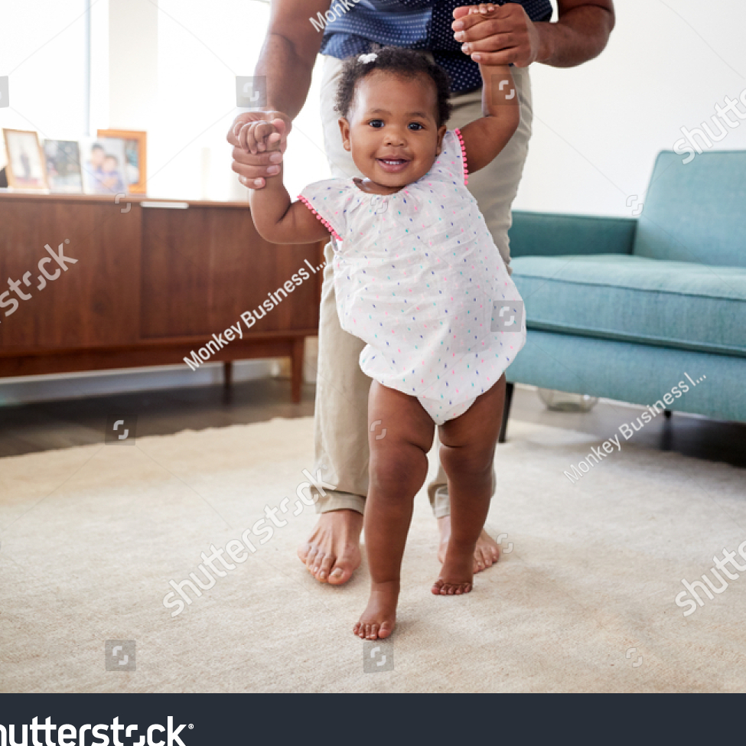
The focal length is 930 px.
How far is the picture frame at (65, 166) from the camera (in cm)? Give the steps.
Edge pixels: (60, 140), (65, 192)
Actual size: about 15.0 cm
Apparent size = sqrt((65 - 60)^2 + (192 - 140)^2) = 52 px
Distance from the camera = focal length * actual size / apparent size = 930 * 15.0 / 52 = 268.3 cm
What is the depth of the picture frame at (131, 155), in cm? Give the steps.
Edge pixels: (130, 129), (130, 193)
Actual size: about 19.5 cm
Apparent size = 193 - 129 = 64 px
Distance from the camera = focal length * actual size / apparent size = 930 * 19.5 / 64 = 283.4 cm
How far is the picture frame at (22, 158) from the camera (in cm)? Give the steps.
Edge pixels: (22, 130), (27, 189)
Actual size: about 16.4 cm
Apparent size = sqrt((27 - 22)^2 + (189 - 130)^2) = 59 px
Distance from the camera = focal length * actual size / apparent size = 930 * 16.4 / 59 = 258.5 cm
